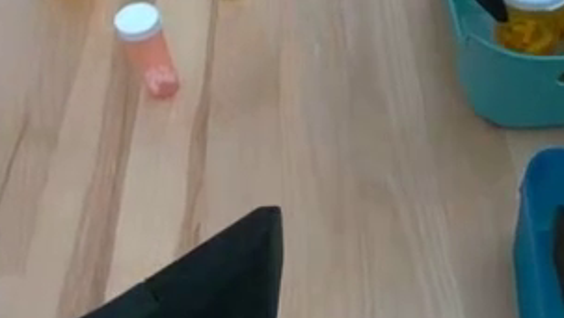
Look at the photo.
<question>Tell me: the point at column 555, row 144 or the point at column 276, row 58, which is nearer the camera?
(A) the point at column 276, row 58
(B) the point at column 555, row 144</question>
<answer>(B) the point at column 555, row 144</answer>
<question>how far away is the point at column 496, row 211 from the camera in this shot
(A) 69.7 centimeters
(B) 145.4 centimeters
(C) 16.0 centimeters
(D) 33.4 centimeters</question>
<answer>(D) 33.4 centimeters</answer>
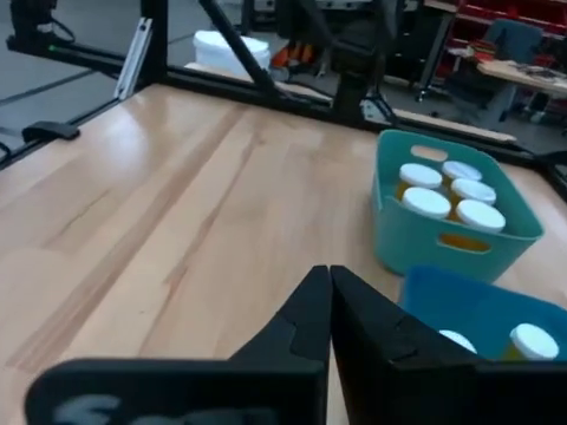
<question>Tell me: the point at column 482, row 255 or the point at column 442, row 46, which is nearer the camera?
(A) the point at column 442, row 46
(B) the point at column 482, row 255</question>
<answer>(B) the point at column 482, row 255</answer>
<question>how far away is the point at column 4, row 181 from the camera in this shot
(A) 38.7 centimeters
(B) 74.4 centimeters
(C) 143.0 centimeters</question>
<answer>(A) 38.7 centimeters</answer>
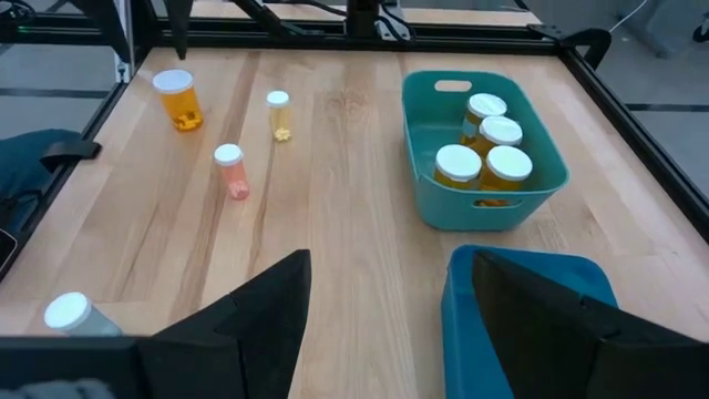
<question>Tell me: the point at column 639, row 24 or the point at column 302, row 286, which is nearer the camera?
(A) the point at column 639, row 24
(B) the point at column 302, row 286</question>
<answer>(B) the point at column 302, row 286</answer>
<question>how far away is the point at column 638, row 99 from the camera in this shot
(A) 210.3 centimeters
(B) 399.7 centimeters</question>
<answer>(A) 210.3 centimeters</answer>
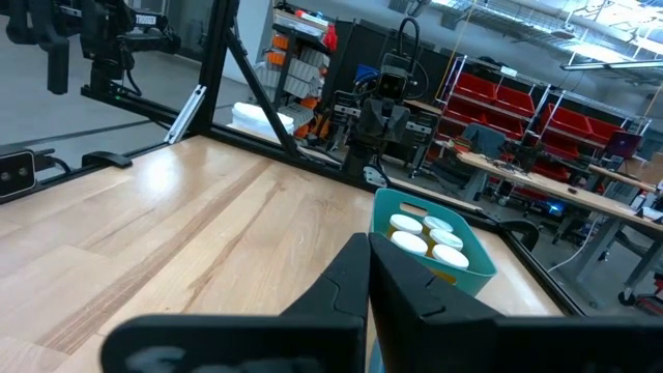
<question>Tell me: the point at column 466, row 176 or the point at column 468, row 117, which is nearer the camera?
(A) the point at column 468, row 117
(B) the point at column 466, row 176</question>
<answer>(B) the point at column 466, row 176</answer>
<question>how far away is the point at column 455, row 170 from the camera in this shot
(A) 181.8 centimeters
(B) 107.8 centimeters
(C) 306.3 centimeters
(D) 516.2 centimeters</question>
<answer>(C) 306.3 centimeters</answer>
